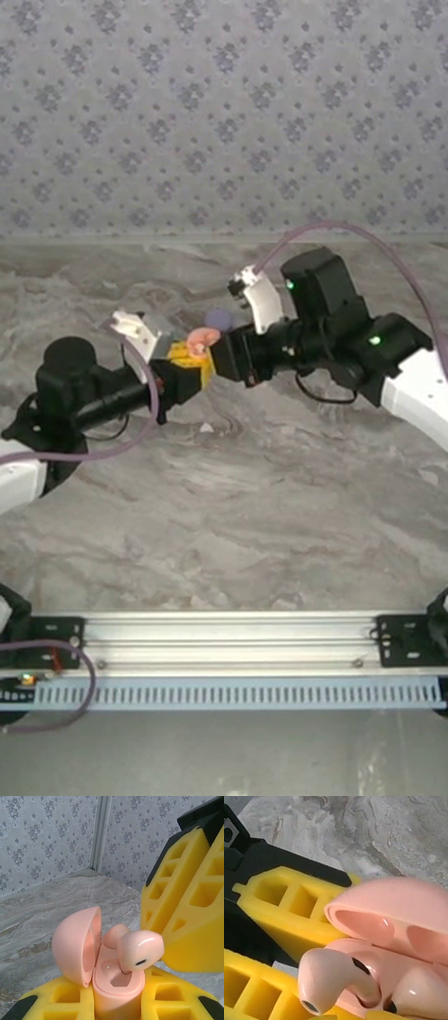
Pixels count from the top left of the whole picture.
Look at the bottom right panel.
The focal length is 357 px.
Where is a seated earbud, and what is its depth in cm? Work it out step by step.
Position in the image: (423, 994)
Opposite edges: (422, 1017), (428, 967)
Size in pixels = √((428 − 422)² + (1017 − 967)²) = 50 px
Actual size ≈ 1.3 cm
Distance from the camera = focal length × actual size / size in pixels = 357 × 1.3 / 50 = 9.3 cm
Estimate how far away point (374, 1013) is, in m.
0.088
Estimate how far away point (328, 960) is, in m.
0.091
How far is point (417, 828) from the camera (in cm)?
43.3
